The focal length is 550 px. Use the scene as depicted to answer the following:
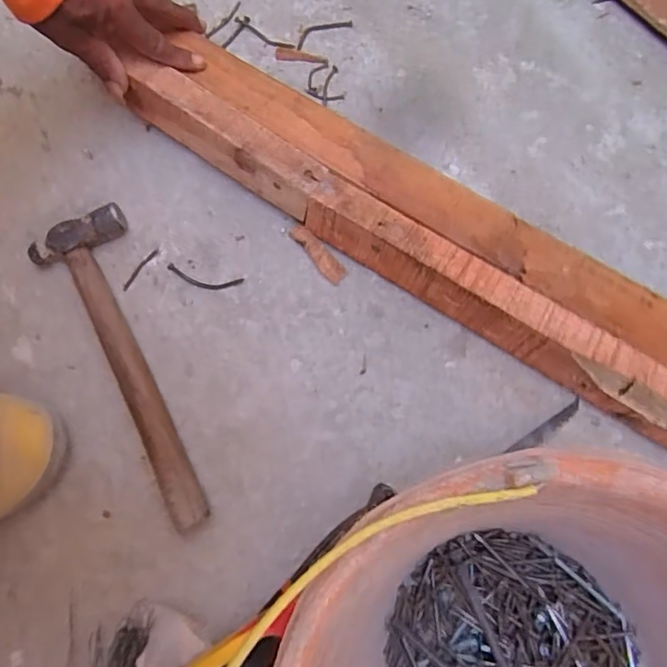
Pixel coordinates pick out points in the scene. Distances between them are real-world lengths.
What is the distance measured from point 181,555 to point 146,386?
138 mm

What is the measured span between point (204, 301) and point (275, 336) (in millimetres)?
74

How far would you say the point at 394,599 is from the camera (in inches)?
17.77

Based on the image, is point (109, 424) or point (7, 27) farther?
point (7, 27)

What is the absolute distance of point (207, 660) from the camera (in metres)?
0.411

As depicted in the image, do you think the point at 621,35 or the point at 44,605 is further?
the point at 621,35

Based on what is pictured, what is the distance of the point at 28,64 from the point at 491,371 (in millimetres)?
557

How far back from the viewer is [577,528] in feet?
1.267

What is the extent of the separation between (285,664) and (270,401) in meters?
0.226

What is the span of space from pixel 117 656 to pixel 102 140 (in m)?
0.436

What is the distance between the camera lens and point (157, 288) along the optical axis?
505 millimetres

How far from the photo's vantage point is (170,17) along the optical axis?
0.478 m

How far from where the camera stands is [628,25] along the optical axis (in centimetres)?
53.4

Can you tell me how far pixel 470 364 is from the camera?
495mm

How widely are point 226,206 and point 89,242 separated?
0.417 feet

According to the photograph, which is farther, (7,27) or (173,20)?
(7,27)

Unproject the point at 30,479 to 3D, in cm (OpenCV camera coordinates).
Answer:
(-22.9, 10.6, 43.1)

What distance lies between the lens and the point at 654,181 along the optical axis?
0.521 m

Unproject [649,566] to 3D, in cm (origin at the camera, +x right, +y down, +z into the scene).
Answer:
(19.5, 14.0, 37.8)

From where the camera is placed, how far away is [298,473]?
48.5 centimetres

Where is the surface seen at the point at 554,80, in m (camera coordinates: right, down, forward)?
(0.220, -0.255, 0.530)
